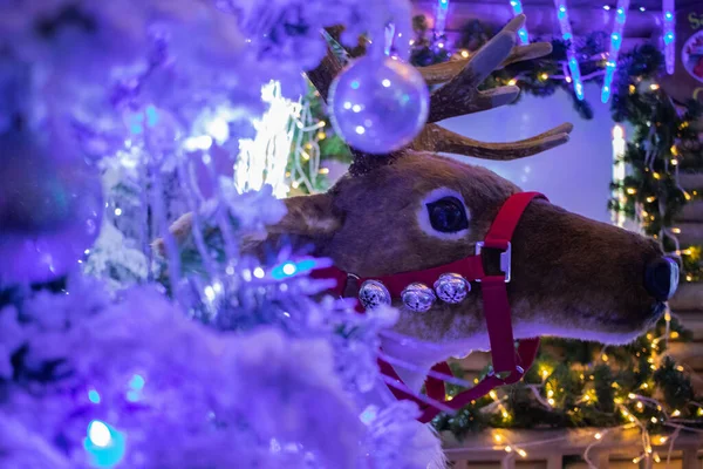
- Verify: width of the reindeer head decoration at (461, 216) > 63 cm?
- nope
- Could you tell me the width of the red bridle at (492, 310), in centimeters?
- 25.6 cm
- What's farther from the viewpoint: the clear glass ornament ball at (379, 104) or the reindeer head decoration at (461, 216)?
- the reindeer head decoration
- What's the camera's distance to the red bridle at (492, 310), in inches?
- 40.1 in
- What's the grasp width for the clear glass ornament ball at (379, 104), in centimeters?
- 8.0 cm
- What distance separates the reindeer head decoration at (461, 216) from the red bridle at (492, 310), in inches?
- 4.5 in
